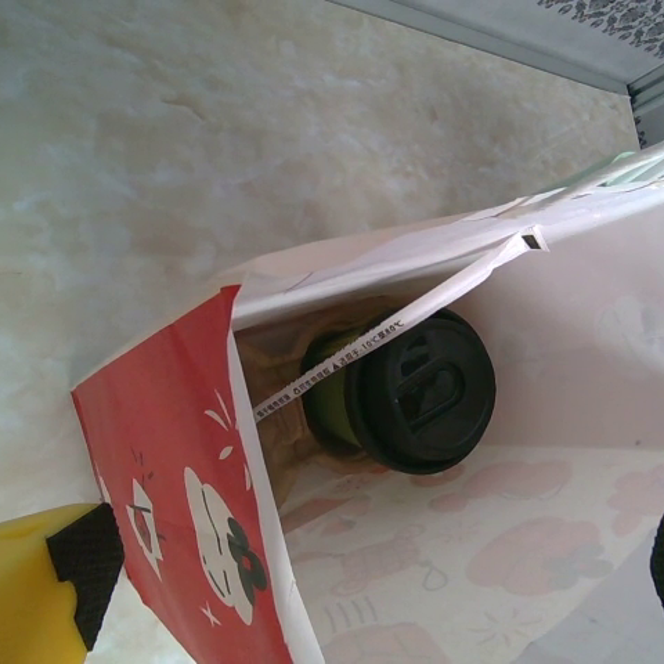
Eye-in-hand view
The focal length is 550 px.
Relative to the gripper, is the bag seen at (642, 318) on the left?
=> nope
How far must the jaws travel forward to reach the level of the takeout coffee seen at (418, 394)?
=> For the fingertips to be even with the takeout coffee seen at (418, 394), the arm must advance 15.9cm.
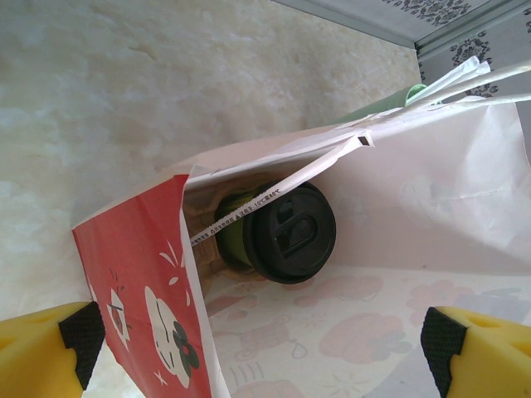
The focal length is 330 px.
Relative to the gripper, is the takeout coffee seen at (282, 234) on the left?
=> nope
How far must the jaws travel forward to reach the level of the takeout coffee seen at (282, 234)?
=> For the fingertips to be even with the takeout coffee seen at (282, 234), the arm must advance 14.9cm.
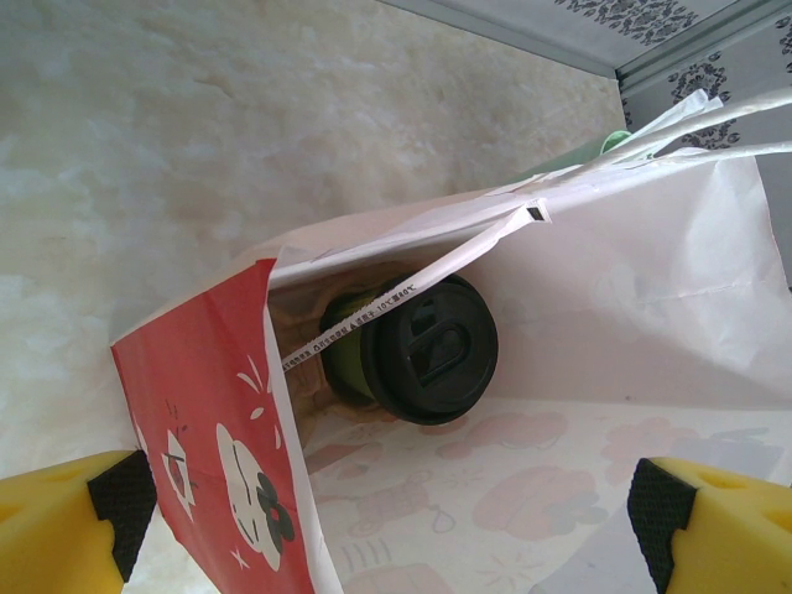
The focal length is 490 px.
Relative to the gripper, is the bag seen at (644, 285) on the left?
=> nope
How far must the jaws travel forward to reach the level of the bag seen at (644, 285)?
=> For the fingertips to be even with the bag seen at (644, 285), the arm must advance 14.8cm.
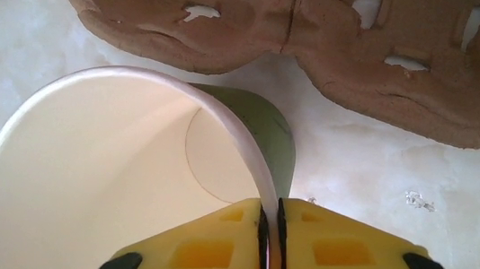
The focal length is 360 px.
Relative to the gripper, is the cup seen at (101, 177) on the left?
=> yep
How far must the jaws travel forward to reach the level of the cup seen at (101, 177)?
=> For the fingertips to be even with the cup seen at (101, 177), the arm must advance 3.6cm.
